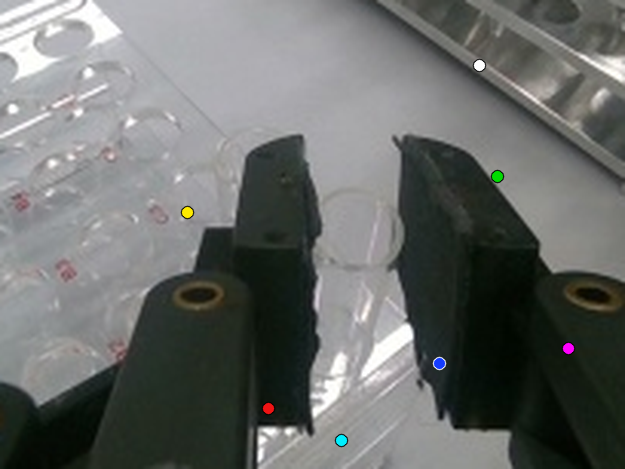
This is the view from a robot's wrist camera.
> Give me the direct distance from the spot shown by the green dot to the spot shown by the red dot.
roughly 19.3 centimeters
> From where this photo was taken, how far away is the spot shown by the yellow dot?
roughly 15.8 centimeters
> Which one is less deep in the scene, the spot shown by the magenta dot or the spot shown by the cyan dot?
the spot shown by the magenta dot
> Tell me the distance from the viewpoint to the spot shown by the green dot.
roughly 25.6 centimeters
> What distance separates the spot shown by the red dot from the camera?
roughly 8.5 centimeters
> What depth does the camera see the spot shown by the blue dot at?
roughly 8.9 centimeters
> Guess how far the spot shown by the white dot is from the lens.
roughly 27.2 centimeters
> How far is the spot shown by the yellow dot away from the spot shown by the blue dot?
roughly 8.6 centimeters
